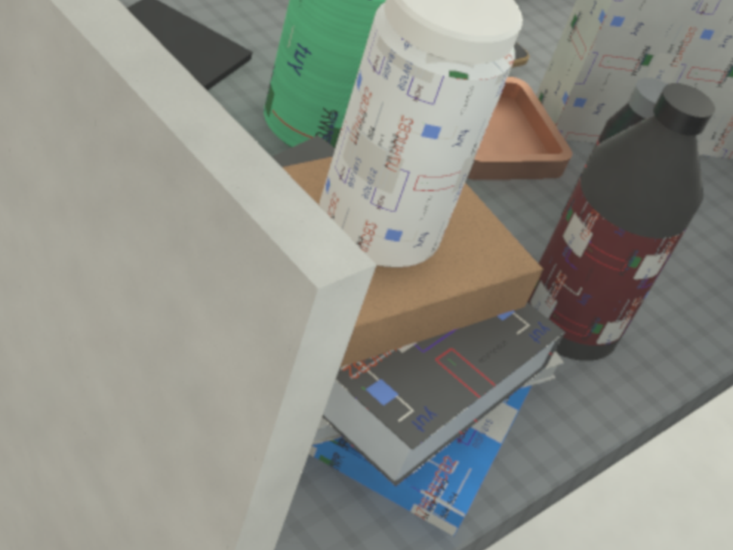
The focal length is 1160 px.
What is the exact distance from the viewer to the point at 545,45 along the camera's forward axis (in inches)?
39.18

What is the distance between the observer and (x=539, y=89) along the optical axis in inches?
36.17

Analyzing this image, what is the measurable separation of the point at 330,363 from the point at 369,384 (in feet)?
0.837

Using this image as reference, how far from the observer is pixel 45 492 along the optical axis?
0.496m

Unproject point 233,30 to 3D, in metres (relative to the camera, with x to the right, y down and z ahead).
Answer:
(-0.103, -0.189, 0.892)

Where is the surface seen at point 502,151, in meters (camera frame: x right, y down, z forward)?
(0.101, -0.092, 0.861)

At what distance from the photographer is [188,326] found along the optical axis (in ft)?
1.150

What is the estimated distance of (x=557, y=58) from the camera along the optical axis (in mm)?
891

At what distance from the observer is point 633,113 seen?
0.753 metres

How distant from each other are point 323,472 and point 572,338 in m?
0.190

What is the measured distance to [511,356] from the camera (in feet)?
2.033

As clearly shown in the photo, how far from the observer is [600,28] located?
0.827m

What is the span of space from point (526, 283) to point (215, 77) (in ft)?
1.036

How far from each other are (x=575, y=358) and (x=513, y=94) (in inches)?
10.66
